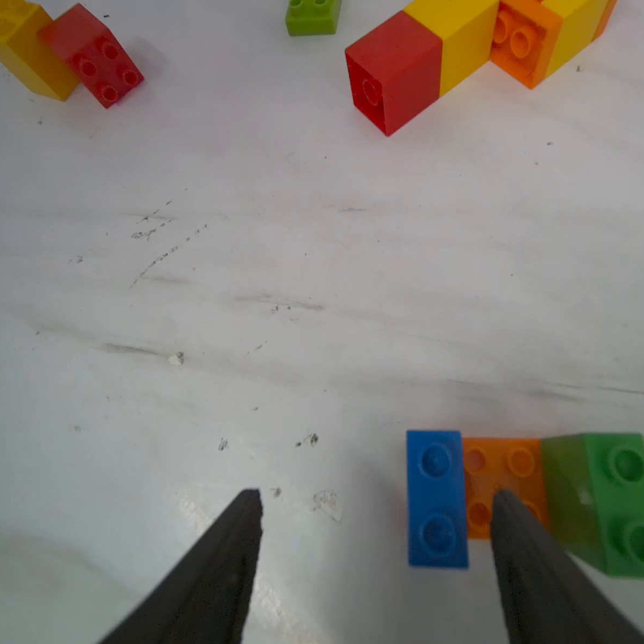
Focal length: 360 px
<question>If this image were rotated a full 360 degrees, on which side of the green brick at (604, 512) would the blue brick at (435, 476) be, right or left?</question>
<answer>left</answer>
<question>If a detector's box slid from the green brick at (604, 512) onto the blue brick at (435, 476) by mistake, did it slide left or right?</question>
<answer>left</answer>
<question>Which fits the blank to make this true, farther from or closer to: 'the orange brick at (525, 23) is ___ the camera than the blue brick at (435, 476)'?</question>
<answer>farther from</answer>
